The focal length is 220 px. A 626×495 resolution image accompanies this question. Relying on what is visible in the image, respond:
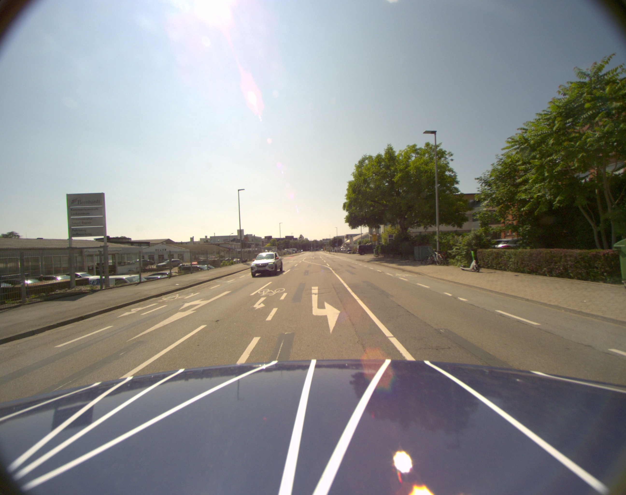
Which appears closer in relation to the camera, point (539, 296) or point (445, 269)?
point (539, 296)

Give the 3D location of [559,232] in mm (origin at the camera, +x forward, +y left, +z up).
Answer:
(9366, -10454, 749)

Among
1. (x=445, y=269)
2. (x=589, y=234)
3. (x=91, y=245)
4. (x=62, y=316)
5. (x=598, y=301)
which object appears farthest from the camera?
(x=91, y=245)

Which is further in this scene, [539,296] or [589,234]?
[589,234]

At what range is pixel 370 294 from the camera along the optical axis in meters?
7.95

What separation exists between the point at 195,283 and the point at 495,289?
45.4 feet

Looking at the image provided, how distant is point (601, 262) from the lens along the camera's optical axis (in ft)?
22.1

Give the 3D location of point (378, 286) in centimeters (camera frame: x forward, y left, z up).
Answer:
(947, -276, -156)

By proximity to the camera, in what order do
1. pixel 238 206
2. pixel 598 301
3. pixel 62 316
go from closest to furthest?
pixel 598 301
pixel 62 316
pixel 238 206

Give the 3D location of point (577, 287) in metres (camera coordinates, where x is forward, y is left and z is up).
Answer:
(7.16, -8.57, -1.22)

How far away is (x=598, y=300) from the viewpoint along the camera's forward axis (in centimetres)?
584

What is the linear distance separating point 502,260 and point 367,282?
628 cm

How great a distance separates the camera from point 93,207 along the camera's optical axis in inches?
403

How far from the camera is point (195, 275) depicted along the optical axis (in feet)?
50.8

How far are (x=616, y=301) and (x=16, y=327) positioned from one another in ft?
49.7

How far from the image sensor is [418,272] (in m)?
13.1

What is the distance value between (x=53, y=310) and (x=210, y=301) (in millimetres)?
4509

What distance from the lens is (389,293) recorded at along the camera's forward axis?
8.01 m

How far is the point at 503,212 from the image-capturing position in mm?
10907

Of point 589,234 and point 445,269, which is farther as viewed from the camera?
point 445,269

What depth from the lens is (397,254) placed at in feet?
75.6

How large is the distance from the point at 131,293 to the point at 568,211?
62.2ft

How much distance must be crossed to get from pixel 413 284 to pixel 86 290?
15200 mm
